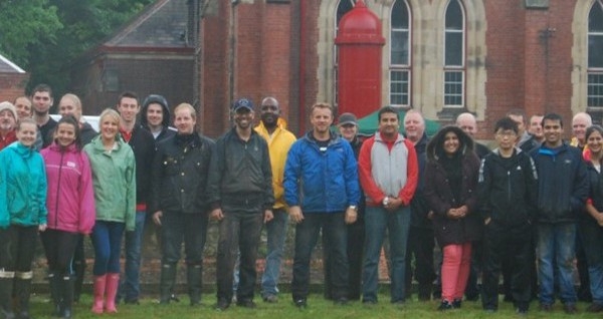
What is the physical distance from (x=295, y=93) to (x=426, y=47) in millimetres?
3451

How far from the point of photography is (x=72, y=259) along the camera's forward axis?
54.5ft

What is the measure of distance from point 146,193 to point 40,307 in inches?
64.1

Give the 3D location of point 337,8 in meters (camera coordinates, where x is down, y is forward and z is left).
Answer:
(-3.64, 39.22, -0.86)

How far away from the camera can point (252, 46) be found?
1533 inches

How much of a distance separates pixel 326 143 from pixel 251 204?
1028 mm

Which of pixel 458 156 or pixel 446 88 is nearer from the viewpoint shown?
pixel 458 156

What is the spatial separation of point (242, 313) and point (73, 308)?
173 centimetres

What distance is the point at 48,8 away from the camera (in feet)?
184

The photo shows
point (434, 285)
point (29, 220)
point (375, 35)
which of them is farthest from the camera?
point (375, 35)

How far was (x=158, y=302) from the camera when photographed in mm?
17312

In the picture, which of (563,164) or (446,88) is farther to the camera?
(446,88)

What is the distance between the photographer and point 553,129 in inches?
677

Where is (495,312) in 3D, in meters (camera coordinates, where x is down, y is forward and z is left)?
(1.58, 16.75, -2.00)

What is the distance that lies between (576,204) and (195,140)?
160 inches

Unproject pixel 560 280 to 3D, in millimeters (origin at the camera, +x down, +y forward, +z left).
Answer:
(1280, 17203, -2735)

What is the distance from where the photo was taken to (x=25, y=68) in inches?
2288

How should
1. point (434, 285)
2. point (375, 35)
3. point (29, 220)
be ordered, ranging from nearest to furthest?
point (29, 220)
point (434, 285)
point (375, 35)

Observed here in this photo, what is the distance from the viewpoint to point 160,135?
1755 centimetres

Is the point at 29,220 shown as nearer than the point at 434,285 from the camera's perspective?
Yes

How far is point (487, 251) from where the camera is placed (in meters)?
17.0

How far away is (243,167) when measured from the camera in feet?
55.4

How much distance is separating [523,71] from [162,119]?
23.3 meters
